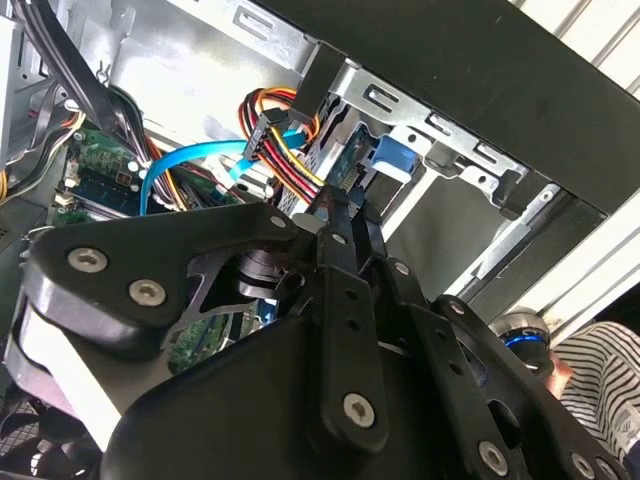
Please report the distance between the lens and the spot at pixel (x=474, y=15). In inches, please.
It's roughly 4.5 inches from the lens.

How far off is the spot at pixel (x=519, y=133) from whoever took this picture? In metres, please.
0.136 metres or so.

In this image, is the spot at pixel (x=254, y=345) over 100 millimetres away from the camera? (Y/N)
N

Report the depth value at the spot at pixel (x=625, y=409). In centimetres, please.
Somewhere near 67.1 centimetres.

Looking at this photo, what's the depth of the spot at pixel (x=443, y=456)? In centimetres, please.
Somewhere near 6.8 centimetres.

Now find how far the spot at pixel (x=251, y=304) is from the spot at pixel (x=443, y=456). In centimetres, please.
~6.0 centimetres

